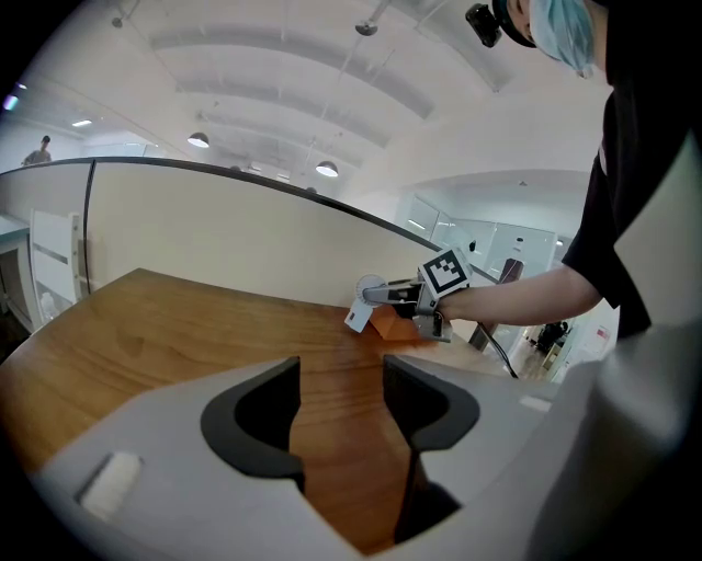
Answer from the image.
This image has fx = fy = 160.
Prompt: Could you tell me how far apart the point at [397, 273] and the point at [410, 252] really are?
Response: Approximately 0.080 m.

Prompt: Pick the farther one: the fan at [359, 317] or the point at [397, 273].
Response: It's the point at [397, 273].

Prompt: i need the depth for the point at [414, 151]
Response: That's 2.644 m.

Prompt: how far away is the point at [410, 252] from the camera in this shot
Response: I'd estimate 0.505 m.

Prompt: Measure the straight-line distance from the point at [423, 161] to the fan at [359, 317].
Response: Approximately 3.229 m.

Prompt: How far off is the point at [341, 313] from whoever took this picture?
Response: 0.436 m, roughly.

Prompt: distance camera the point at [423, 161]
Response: Close to 2.394 m.

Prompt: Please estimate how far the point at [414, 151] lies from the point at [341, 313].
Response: They're about 3.643 m apart.

